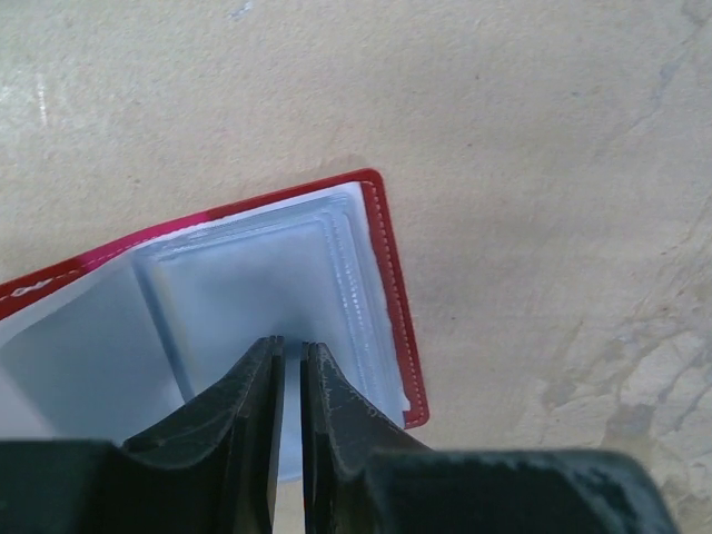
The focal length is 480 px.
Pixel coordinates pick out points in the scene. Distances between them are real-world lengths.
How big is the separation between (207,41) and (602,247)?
0.164m

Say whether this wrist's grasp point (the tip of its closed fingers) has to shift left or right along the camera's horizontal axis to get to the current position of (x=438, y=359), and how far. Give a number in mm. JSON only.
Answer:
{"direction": "right", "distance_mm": 53}

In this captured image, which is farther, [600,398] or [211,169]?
[600,398]

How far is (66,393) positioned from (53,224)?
0.060 meters

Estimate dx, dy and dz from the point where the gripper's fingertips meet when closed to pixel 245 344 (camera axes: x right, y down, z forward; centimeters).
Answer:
(-2.0, 0.2, 2.4)

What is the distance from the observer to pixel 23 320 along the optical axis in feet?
0.485

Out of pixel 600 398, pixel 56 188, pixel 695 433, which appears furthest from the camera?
pixel 695 433

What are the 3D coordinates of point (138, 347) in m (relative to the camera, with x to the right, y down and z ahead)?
(-0.076, 0.028, 0.161)

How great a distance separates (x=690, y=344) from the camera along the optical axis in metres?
0.224

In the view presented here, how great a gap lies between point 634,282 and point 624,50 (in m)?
0.090

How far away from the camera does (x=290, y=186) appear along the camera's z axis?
158mm

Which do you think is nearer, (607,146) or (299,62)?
(299,62)

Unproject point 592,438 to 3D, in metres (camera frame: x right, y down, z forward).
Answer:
(0.108, 0.079, 0.227)

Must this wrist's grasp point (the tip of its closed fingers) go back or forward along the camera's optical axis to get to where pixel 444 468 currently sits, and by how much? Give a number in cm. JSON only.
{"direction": "back", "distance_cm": 11.4}

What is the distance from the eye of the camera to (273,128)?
152mm

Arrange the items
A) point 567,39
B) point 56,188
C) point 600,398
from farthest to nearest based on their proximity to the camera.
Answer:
point 600,398
point 567,39
point 56,188

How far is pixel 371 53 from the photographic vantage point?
153 millimetres

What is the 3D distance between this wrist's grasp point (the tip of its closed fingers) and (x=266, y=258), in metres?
0.034

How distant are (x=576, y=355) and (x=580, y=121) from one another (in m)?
0.096

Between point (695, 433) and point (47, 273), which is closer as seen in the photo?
point (47, 273)

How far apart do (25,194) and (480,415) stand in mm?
189

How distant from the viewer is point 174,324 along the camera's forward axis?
0.530 ft

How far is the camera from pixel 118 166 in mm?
143

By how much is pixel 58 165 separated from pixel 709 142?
23.4 cm

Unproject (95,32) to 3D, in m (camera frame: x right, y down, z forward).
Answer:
(-0.075, -0.067, 0.131)

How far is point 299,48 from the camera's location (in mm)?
147

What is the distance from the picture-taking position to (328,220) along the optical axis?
0.163m
